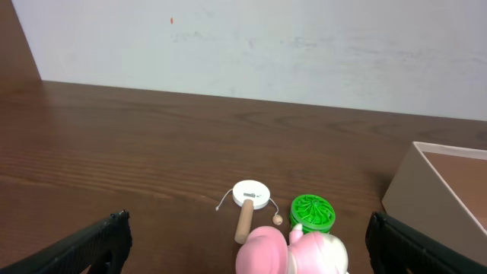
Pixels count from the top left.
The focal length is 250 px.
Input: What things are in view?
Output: A soft pink and white item, a round green object, a round white object with a wooden handle, a box, a table, a wall and black gripper fingers.
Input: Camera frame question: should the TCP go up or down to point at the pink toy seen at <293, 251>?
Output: down
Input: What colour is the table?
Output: The table is dark brown.
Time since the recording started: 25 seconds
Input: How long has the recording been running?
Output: 25 seconds
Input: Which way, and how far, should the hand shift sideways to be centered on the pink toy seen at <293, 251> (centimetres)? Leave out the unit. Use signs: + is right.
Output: 4.6
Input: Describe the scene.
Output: A few small objects sit on a dark wooden surface in front of a pale wall. A soft pink and white item is near the front, beside a round green object and a round white one with a wooden handle. Part of a box shows on the right, and black gripper fingers reach in from both sides.
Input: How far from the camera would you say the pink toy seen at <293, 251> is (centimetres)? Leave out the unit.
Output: 23.2
